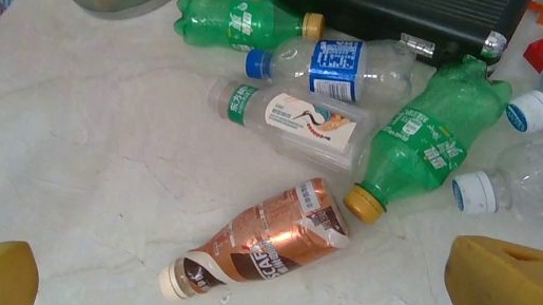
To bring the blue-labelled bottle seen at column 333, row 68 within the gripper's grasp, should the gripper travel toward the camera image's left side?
No.
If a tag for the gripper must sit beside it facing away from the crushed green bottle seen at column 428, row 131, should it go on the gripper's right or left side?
Left.
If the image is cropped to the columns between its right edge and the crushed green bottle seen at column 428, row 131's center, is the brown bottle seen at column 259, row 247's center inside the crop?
No.
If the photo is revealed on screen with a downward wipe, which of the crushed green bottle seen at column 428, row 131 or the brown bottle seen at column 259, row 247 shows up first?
The crushed green bottle.
